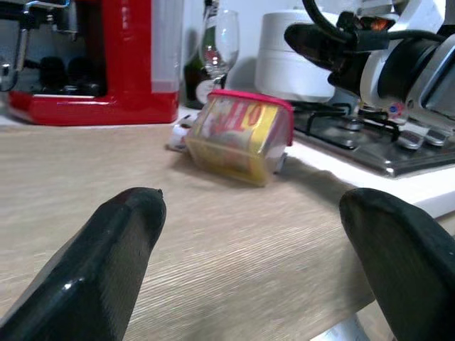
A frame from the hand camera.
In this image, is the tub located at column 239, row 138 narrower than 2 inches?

no

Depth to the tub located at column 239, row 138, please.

Around 26 centimeters.

